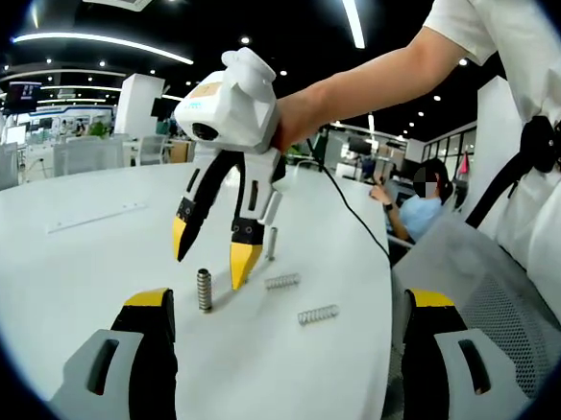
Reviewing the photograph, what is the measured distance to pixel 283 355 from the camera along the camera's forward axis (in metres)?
0.168

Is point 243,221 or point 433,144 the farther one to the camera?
point 433,144

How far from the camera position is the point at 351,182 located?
5.098 feet

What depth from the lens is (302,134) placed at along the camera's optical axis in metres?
0.204

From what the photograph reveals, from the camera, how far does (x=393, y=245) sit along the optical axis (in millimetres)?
1081

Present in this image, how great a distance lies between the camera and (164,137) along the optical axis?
2.663 m

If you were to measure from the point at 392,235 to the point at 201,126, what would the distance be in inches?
44.82

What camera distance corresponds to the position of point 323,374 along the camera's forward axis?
148 mm

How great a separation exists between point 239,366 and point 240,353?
0.054 ft

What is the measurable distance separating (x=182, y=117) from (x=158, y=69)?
607.6 centimetres

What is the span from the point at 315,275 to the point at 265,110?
264 mm

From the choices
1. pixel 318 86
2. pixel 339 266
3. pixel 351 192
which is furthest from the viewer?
pixel 351 192

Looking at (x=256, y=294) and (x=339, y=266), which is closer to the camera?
(x=256, y=294)

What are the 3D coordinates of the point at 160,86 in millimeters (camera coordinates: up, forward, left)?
(3534, 4344, 3493)

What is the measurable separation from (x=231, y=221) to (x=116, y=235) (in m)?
0.264

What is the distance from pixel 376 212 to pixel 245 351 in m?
0.788

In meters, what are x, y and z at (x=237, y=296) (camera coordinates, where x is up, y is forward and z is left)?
(-0.113, 0.243, 0.056)

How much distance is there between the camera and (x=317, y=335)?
200 millimetres

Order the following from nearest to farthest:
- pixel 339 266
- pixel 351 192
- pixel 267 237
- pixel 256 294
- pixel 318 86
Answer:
pixel 318 86
pixel 256 294
pixel 339 266
pixel 267 237
pixel 351 192

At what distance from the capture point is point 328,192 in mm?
1022

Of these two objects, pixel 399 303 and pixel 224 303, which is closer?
pixel 224 303

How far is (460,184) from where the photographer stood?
1838mm

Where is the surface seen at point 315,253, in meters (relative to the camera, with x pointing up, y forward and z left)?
(-0.086, 0.393, -0.069)
